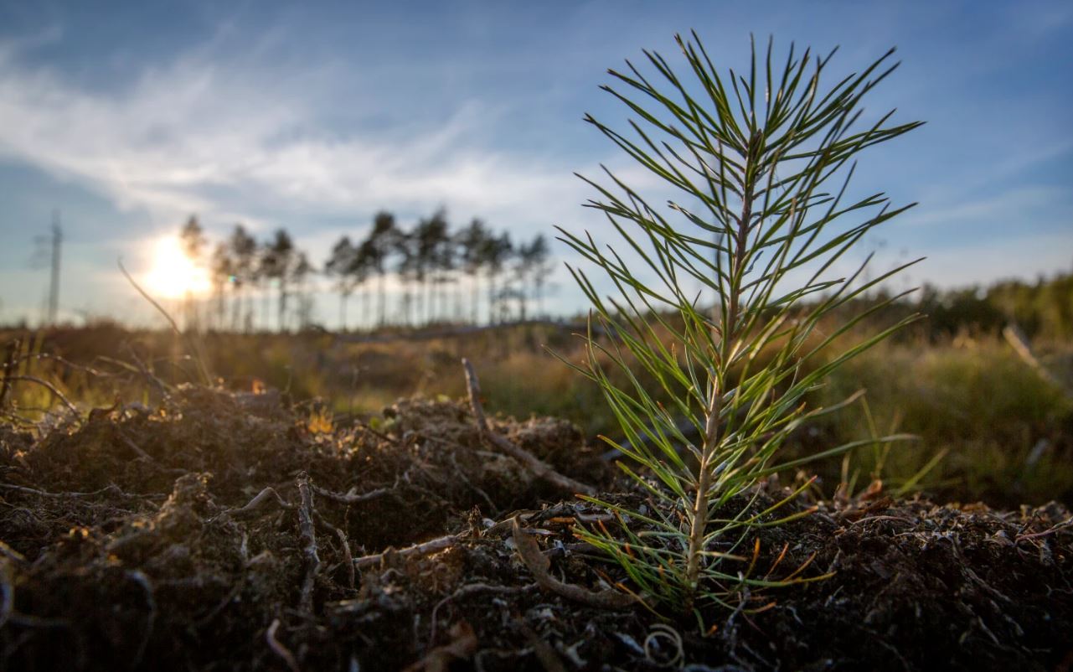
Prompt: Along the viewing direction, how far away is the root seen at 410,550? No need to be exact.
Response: approx. 26 cm

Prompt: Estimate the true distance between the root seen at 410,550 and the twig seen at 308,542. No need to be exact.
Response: approx. 5 cm

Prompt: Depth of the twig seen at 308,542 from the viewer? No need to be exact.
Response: approx. 27 cm

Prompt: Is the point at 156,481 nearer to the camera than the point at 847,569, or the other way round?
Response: the point at 847,569

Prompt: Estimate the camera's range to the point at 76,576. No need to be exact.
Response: approx. 20 cm

